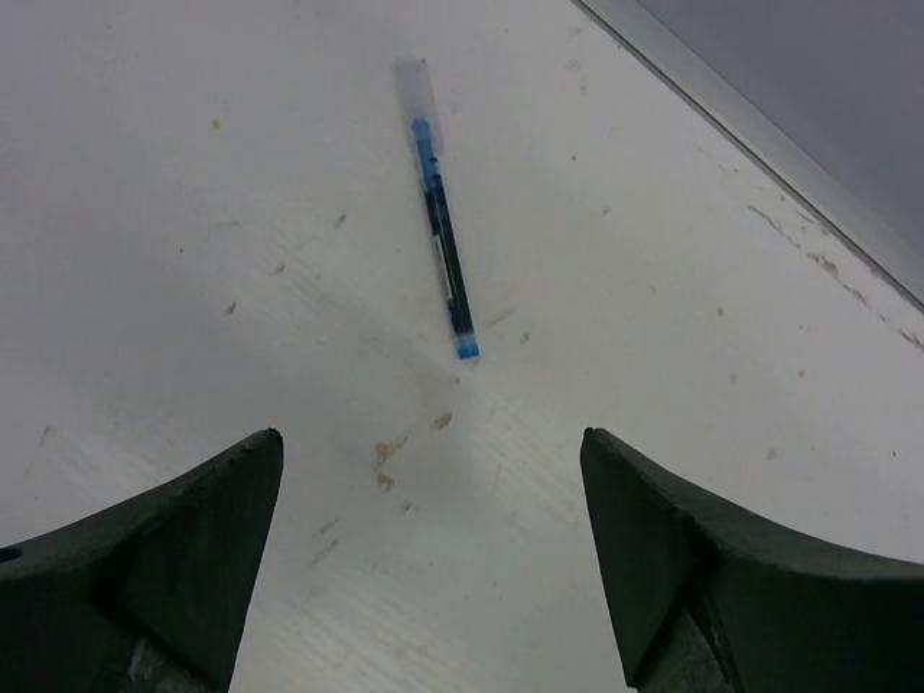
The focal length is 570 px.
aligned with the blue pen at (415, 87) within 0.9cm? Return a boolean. False
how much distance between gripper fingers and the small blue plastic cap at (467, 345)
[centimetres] 11.5cm
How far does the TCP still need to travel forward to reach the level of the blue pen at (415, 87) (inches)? 7.5in
